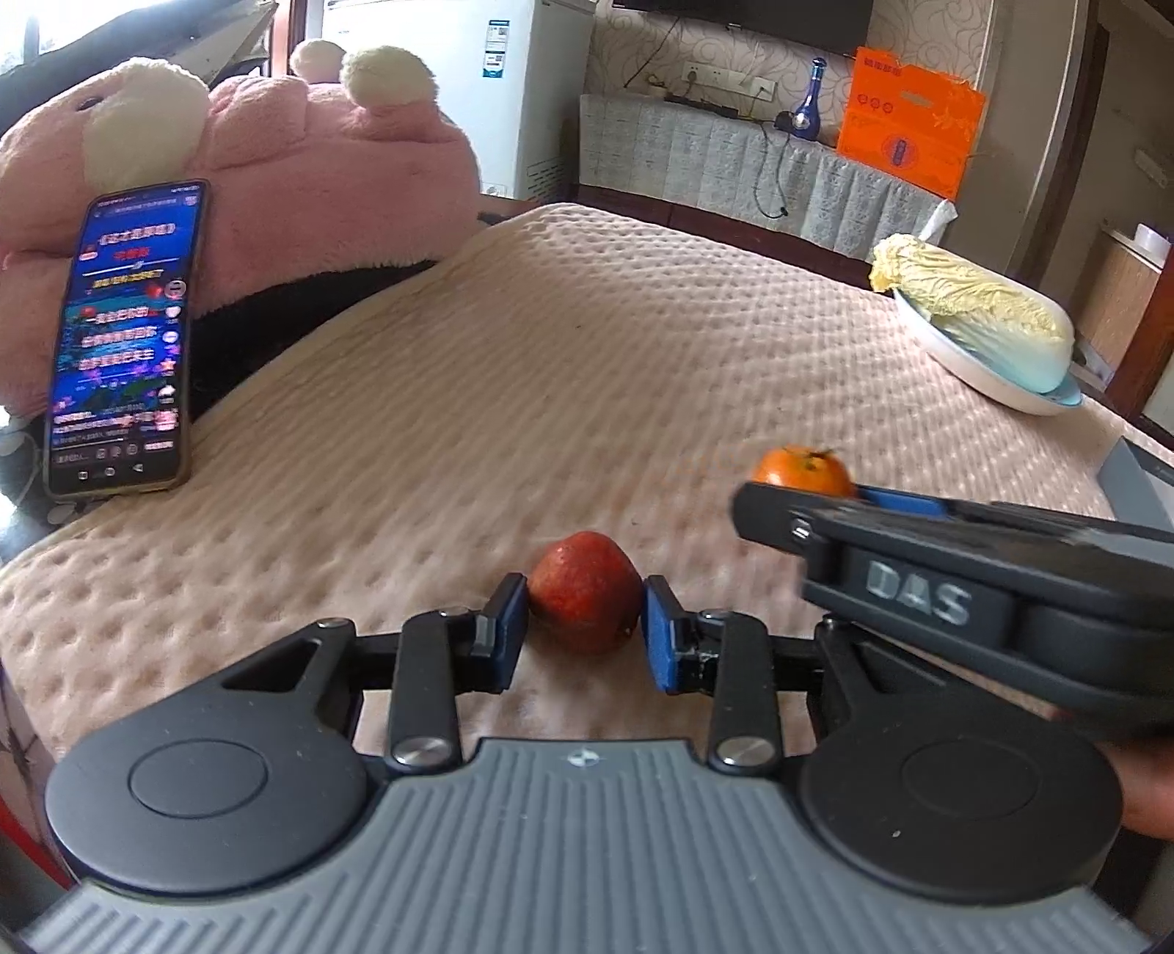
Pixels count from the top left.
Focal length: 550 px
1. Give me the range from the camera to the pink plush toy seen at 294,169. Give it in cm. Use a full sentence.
Relative to the camera, the pink plush toy seen at 294,169 sits at a depth of 23.7 centimetres.
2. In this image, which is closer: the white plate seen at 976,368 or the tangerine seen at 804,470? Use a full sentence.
For the white plate seen at 976,368 versus the tangerine seen at 804,470, closer to the camera is the tangerine.
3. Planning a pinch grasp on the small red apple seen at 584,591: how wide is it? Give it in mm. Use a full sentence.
The small red apple seen at 584,591 is approximately 30 millimetres in width.
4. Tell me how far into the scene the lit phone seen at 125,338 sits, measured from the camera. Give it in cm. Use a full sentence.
The distance between the lens and the lit phone seen at 125,338 is 18.0 centimetres.
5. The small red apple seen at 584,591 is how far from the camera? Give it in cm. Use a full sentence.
Measured from the camera, the small red apple seen at 584,591 is 14.0 centimetres away.
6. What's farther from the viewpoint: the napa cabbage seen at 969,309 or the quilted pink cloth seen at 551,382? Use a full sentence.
Seen from the camera, of the napa cabbage seen at 969,309 and the quilted pink cloth seen at 551,382 the further one is the napa cabbage.
